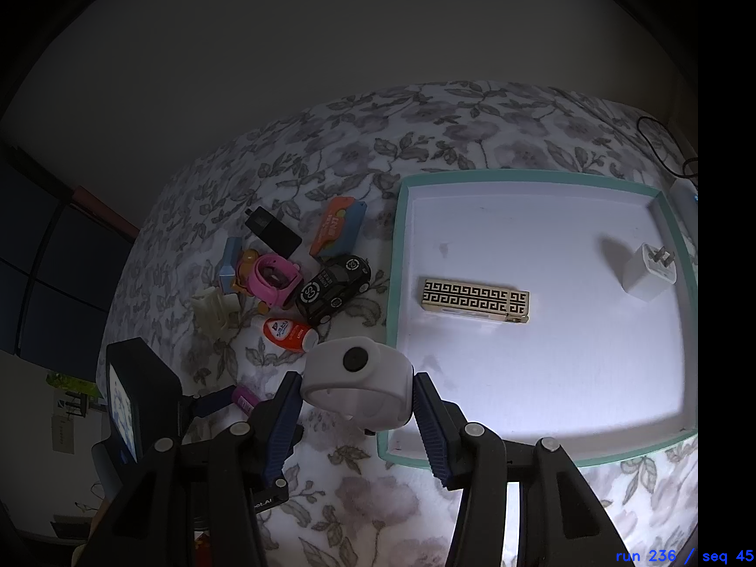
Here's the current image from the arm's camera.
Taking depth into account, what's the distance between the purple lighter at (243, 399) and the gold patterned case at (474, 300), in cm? 21.5 cm.
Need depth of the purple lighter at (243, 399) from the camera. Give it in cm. 22.7 cm.
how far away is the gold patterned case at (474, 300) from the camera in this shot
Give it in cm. 17.5 cm.
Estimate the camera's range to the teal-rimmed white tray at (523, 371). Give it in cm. 15.9 cm.
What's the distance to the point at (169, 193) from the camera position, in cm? 58.2 cm.
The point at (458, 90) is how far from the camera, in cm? 27.8 cm.
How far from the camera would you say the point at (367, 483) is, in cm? 17.6 cm.
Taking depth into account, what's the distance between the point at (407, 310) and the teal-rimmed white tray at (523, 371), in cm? 10.2 cm.
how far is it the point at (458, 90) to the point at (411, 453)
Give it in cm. 45.6 cm.
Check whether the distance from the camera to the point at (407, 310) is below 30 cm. Yep.
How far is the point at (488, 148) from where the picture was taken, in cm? 22.9 cm.
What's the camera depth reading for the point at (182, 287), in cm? 36.1 cm.
